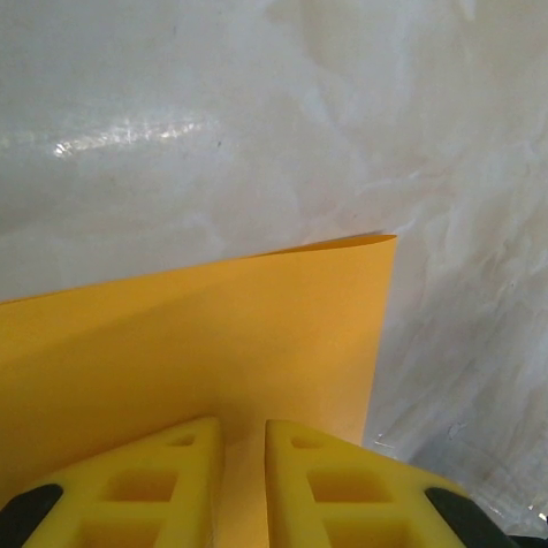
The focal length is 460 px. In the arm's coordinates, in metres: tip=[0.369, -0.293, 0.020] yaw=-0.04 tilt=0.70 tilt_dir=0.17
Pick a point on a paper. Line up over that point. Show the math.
Paper: pixel (5, 393)
Going straight down, the gripper lands at: (233, 433)
Offset right in the picture ≈ -0.041 m
Offset up in the picture ≈ 0.026 m
Picture right, in the arm's axes = (cos(yaw), sin(yaw)) = (cos(-0.04), sin(-0.04)) = (0.999, -0.040)
Picture up, in the arm's axes = (-sin(yaw), cos(yaw)) = (0.040, 0.999)
Move = offset right · picture right + offset up · picture up = -0.041 · (0.999, -0.040) + 0.026 · (0.040, 0.999) = (-0.040, 0.028) m
Target = tip + move = (0.369, -0.293) + (-0.040, 0.028) = (0.329, -0.265) m
Length of the move = √((-0.040)² + 0.028²) = 0.049 m
Lined up before the move (within 0.02 m)? 0.049 ≥ 0.02, so no
